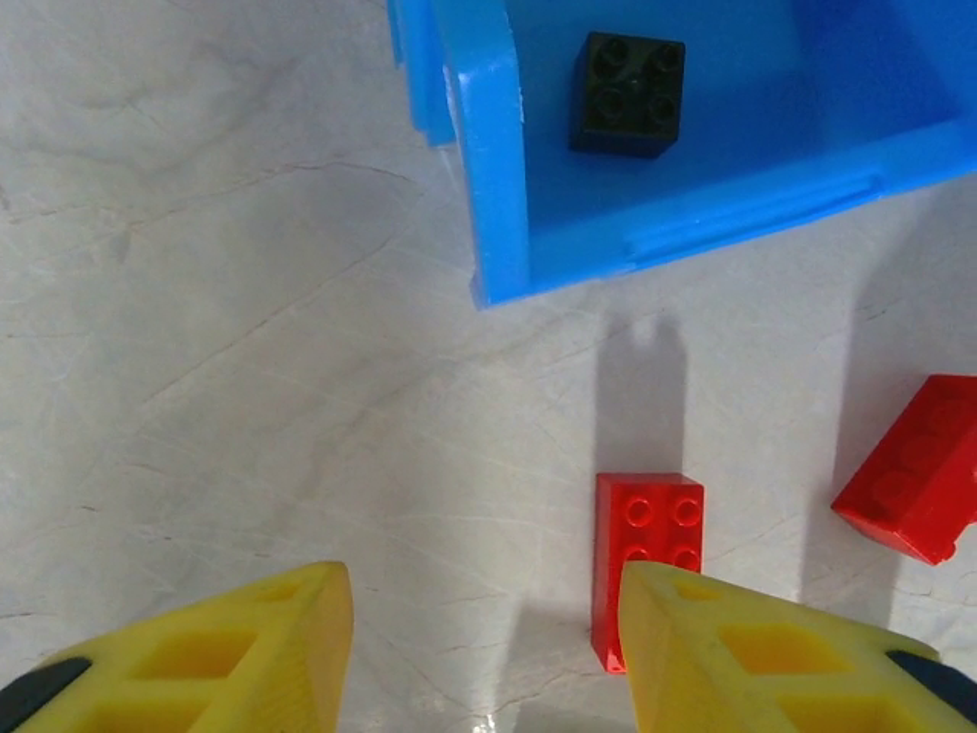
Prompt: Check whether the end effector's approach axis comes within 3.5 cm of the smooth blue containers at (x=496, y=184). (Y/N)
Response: N

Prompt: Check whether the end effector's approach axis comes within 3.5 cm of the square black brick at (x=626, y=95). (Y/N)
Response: N

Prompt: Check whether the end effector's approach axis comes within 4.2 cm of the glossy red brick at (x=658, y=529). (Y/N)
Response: N

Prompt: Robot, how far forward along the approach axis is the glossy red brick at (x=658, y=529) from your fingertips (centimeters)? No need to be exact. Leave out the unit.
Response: 8

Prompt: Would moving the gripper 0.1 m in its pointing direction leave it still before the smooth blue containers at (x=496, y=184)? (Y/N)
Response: N

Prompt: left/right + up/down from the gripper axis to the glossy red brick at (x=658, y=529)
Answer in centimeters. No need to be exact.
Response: right by 6 and down by 6

